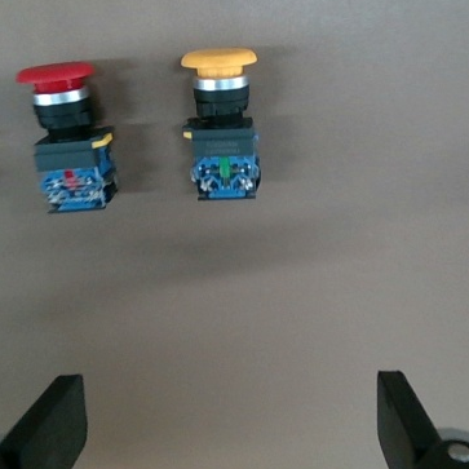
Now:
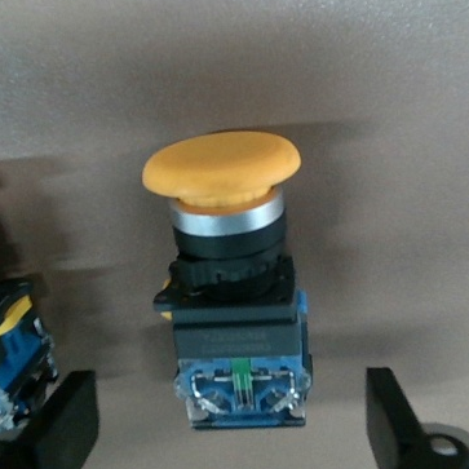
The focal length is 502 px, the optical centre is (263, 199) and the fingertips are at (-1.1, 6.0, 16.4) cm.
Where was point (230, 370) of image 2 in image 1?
[218, 165]
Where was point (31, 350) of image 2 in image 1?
[109, 165]
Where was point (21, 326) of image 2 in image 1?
[106, 148]
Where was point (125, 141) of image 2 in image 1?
[166, 52]
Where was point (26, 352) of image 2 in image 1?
[107, 165]
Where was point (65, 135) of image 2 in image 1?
[135, 47]
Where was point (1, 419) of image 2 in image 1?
[98, 192]
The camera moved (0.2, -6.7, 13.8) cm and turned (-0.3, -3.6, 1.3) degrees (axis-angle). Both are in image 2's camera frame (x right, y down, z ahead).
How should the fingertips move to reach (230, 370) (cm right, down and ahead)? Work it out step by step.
Match in image 1: (218, 165)
Lens distortion: small
With the camera's turn undone = (218, 165) rotated by (0.3, 3.6, -1.3) degrees = (249, 163)
Disparity in y = 163 − 370 = -207 px
Pixels from centre = 163 − 199 = -36 px
Depth = (focal length × move down − pixels from centre × move ahead) ÷ disparity = (502 × (-6.7) − (-36) × 13.8) ÷ (-207) = (-3363.4 − (-496.8)) ÷ (-207) = -2866.6 ÷ (-207) = 13.8 cm
Right of the camera = (x − centre x) × depth ÷ focal length = (230 − 263) × 13.8 ÷ 502 = -0.9 cm
Down from the camera = (y − centre y) × depth ÷ focal length = (370 − 199) × 13.8 ÷ 502 = 4.7 cm
Offset = (right, down, depth) − fingertips = (-0.9, 4.7, 13.8) − (-1.1, 6.0, 16.4) = (0.2, -1.3, -2.6) cm
Would closing now pinch that exact spot? maybe
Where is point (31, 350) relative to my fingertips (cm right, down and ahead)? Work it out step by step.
Match in image 1: (109, 165)
Lens distortion: small
With the camera's turn undone = (109, 165) rotated by (0.3, 3.6, -1.3) degrees = (142, 166)
Disparity in y = 166 − 350 = -184 px
Pixels from centre = 166 − 199 = -33 px
Depth = (focal length × move down − pixels from centre × move ahead) ÷ disparity = (502 × (-6.7) − (-33) × 13.8) ÷ (-184) = (-3363.4 − (-455.4)) ÷ (-184) = -2908 ÷ (-184) = 15.8 cm
Right of the camera = (x − centre x) × depth ÷ focal length = (31 − 263) × 15.8 ÷ 502 = -7.3 cm
Down from the camera = (y − centre y) × depth ÷ focal length = (350 − 199) × 15.8 ÷ 502 = 4.8 cm
Offset = (right, down, depth) − fingertips = (-7.3, 4.8, 15.8) − (-1.1, 6.0, 16.4) = (-6.2, -1.2, -0.6) cm
Would closing now pinch that exact spot? no
